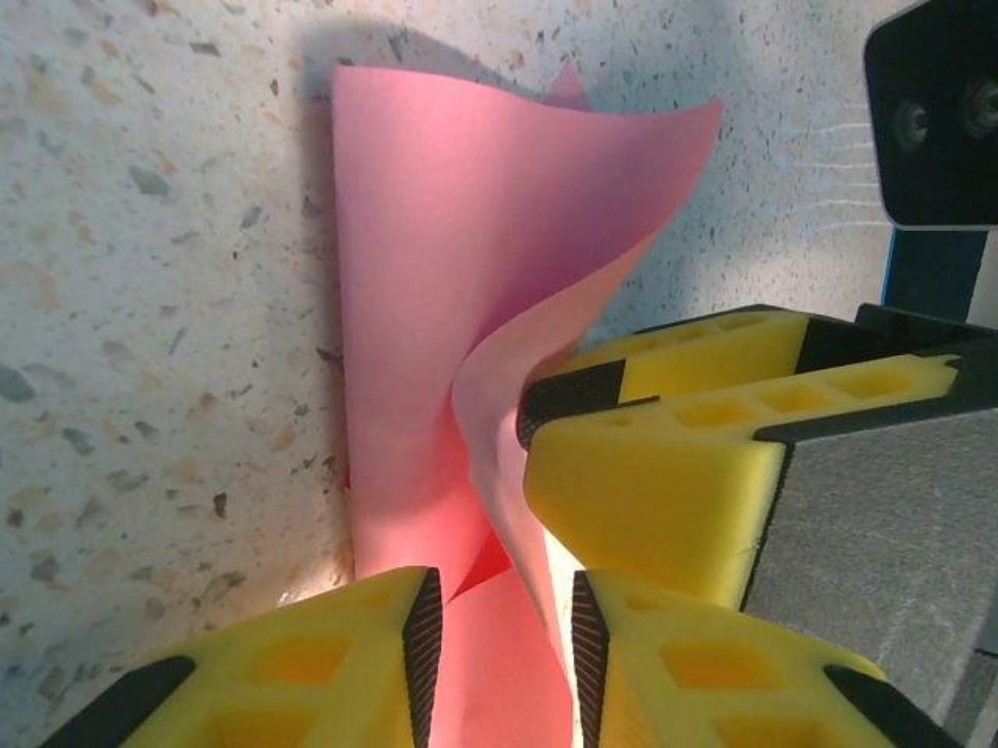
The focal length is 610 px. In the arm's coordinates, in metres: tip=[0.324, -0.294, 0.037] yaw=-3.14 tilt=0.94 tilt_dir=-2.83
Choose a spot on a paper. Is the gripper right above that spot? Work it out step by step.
Paper: at (392, 234)
Spot straight below the gripper: (403, 549)
Offset right in the picture ≈ -0.001 m
Offset up in the picture ≈ 0.055 m
Picture right, in the arm's axes = (cos(yaw), sin(yaw)) = (cos(-3.14), sin(-3.14)) = (-1.000, -0.002)
Picture up, in the arm's axes = (-sin(yaw), cos(yaw)) = (0.002, -1.000)
Move = offset right · picture right + offset up · picture up = -0.001 · (-1.000, -0.002) + 0.055 · (0.002, -1.000) = (0.001, -0.055) m
Goal = tip + move = (0.324, -0.294) + (0.001, -0.055) = (0.325, -0.349) m
Distance to move = √(0.001² + (-0.055)²) = 0.055 m
Lined up (within 0.02 m)? 0.055 ≥ 0.02, so no
